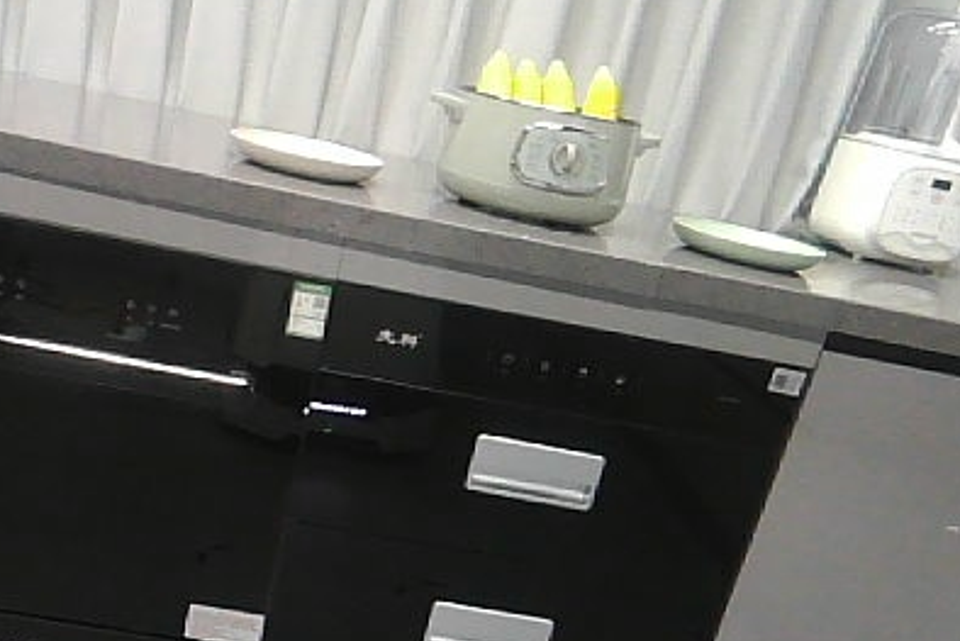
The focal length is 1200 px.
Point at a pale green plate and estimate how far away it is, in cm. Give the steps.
Position in the image: (746, 242)
Opposite edges: (674, 230), (819, 263)
Span in the image = √((819 - 674)² + (263 - 230)²) = 149 px
Actual span ≈ 18.3 cm
Distance = focal length · actual span / span in the image = 1200 · 18.3 / 149 = 147.4 cm
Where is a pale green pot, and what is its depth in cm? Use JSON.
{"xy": [544, 162], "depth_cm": 143.4}
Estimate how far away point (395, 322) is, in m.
1.419
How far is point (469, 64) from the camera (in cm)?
190.8
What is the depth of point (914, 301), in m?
1.523
